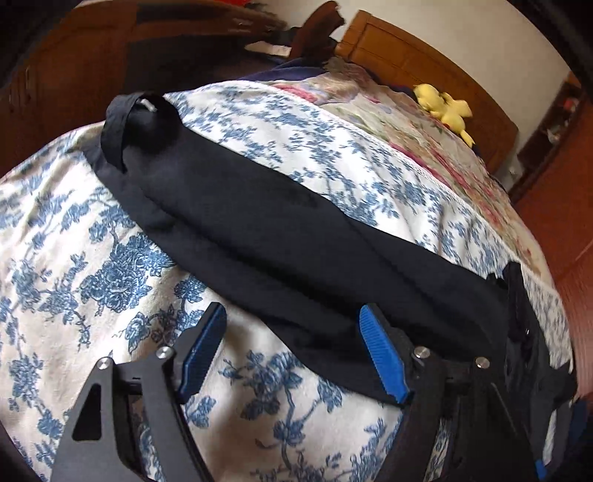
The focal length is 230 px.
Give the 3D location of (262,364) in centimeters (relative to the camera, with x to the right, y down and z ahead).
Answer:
(-1.6, 5.8, 10.0)

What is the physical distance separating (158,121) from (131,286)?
126mm

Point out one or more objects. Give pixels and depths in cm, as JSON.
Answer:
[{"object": "cuff", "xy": [122, 122], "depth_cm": 11.1}]

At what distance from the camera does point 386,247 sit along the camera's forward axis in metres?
0.15

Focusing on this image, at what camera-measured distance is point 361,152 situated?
264 mm

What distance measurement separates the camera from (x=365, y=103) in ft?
2.06

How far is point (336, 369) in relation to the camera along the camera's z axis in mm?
106

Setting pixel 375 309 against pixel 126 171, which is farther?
pixel 126 171

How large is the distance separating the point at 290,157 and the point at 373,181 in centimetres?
9.4

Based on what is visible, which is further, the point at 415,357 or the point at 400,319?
the point at 400,319

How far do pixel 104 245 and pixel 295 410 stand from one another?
138mm

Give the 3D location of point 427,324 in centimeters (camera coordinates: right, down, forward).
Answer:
(8.4, 4.9, 12.0)

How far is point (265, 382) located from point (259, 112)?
0.30 metres

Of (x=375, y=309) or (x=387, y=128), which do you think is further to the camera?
(x=387, y=128)

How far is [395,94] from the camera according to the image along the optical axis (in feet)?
3.01

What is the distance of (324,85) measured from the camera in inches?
21.99

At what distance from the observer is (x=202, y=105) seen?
232 mm

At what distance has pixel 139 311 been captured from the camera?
3.52 inches
